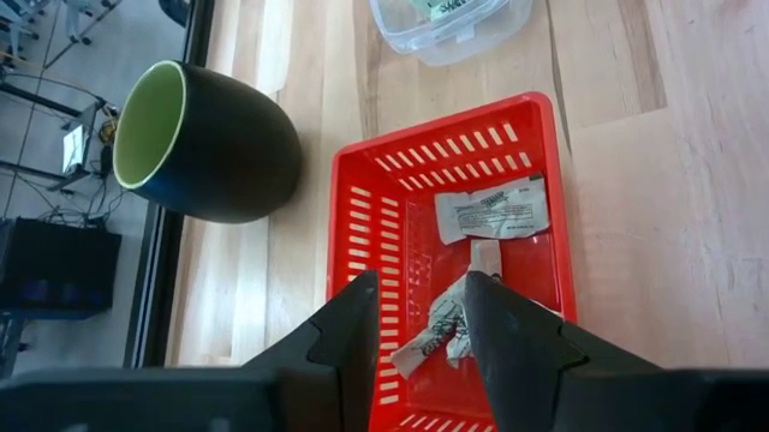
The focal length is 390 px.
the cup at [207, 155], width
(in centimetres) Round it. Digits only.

13

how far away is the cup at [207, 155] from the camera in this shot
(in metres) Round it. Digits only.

0.23

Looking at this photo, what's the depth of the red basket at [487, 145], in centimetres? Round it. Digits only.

19

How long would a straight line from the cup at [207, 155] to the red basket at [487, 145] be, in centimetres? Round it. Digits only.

16

